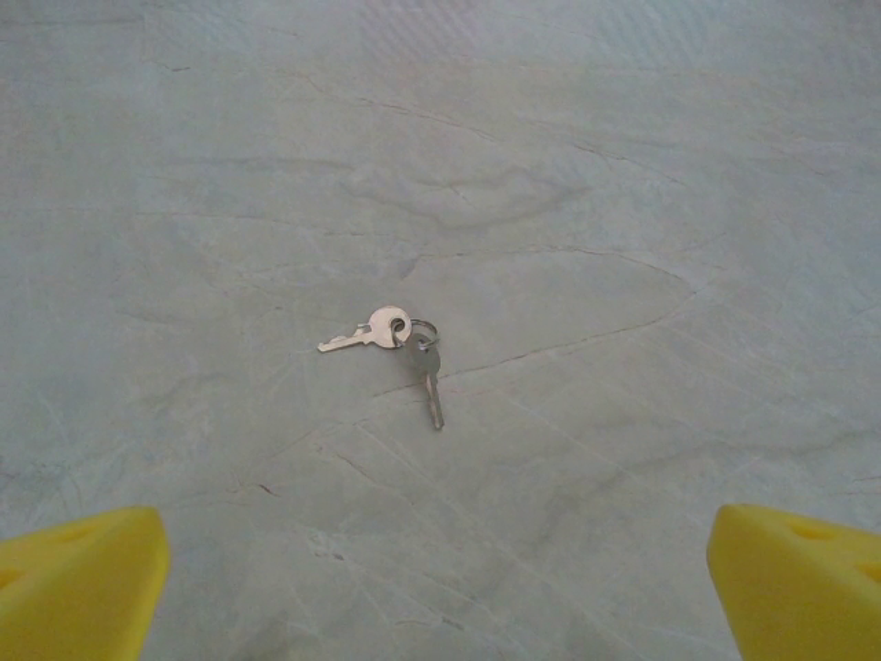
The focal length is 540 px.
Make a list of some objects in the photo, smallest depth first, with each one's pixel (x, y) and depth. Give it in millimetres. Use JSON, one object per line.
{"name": "silver metal key", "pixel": [421, 349], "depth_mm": 173}
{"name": "silver metal key", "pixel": [388, 327], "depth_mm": 178}

